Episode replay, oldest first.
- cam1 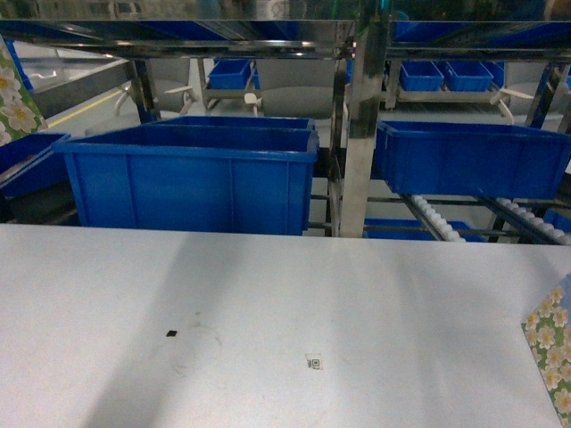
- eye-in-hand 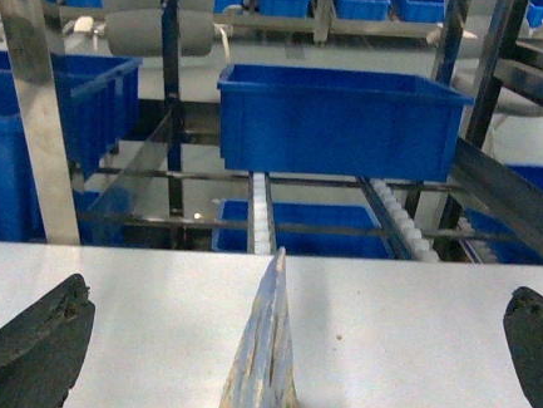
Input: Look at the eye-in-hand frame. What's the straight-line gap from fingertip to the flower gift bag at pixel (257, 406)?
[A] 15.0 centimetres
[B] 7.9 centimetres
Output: A
